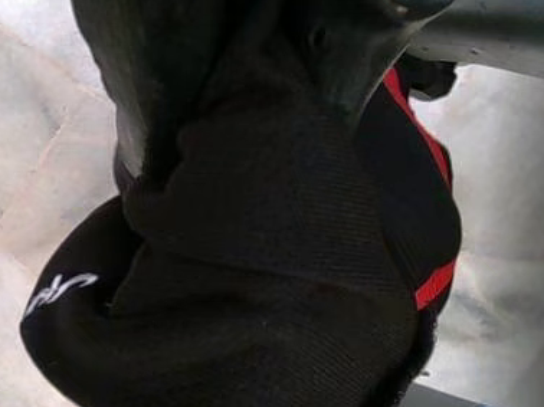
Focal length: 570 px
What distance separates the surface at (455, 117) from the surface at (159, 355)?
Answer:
roughly 87.9 cm
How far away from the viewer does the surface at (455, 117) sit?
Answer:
roughly 88.2 cm
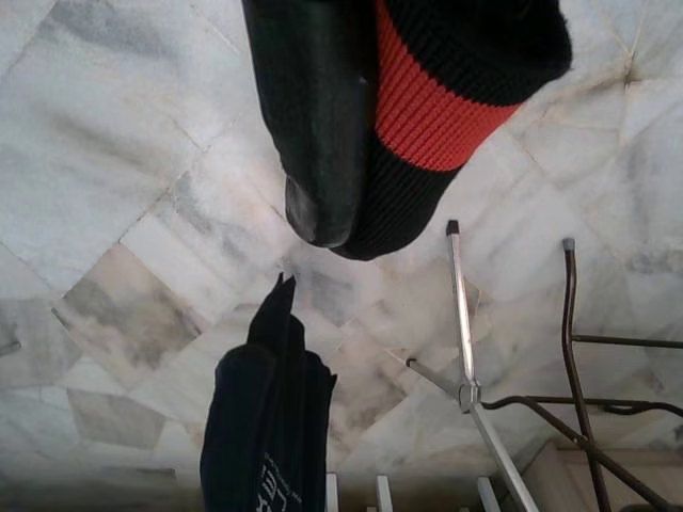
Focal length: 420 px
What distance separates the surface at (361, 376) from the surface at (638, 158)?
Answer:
roughly 85.2 cm
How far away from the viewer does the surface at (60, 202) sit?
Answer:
roughly 86.9 cm
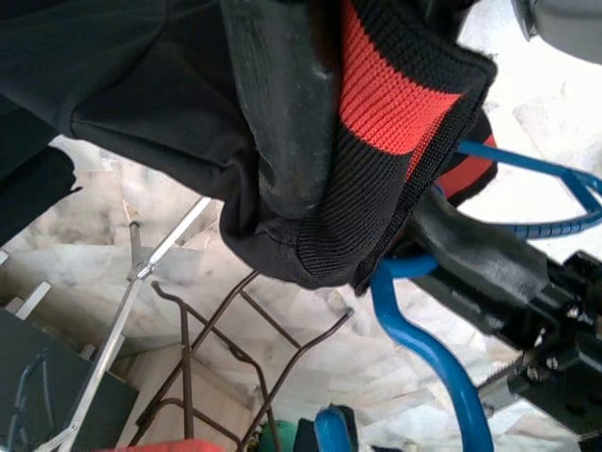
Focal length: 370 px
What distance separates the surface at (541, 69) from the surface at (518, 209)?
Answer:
roughly 37.6 cm
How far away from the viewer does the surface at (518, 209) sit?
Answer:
roughly 104.5 cm
